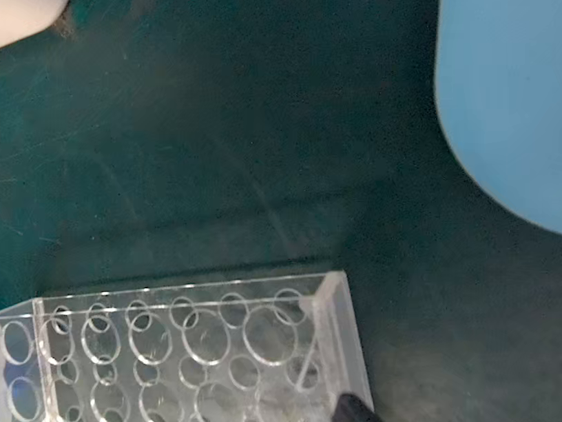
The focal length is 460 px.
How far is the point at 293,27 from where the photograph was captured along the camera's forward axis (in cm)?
16.0

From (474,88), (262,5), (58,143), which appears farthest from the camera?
(58,143)

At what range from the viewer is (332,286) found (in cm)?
16.2

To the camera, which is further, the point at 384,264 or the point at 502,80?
the point at 384,264

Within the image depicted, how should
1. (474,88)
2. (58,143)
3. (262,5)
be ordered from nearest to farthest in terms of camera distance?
(474,88)
(262,5)
(58,143)

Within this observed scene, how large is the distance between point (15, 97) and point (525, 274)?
0.195m

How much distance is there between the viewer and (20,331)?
0.521 ft

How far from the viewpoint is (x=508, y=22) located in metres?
0.141

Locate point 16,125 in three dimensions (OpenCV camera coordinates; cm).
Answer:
(-12.0, -3.6, 18.7)

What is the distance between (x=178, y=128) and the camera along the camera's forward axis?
17.1cm

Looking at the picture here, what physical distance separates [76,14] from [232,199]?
10.0cm

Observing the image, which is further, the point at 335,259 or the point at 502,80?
the point at 335,259

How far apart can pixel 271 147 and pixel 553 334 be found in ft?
0.289

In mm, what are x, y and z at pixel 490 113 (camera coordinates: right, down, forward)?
(51, -25, 140)

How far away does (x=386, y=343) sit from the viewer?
6.43 inches

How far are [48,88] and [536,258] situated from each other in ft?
0.584

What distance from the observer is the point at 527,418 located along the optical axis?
158 millimetres

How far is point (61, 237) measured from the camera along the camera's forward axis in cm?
18.7

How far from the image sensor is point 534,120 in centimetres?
14.1

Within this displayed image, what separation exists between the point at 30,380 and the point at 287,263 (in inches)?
4.00

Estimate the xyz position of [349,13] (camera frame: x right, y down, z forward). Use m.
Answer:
(0.020, -0.059, 0.156)
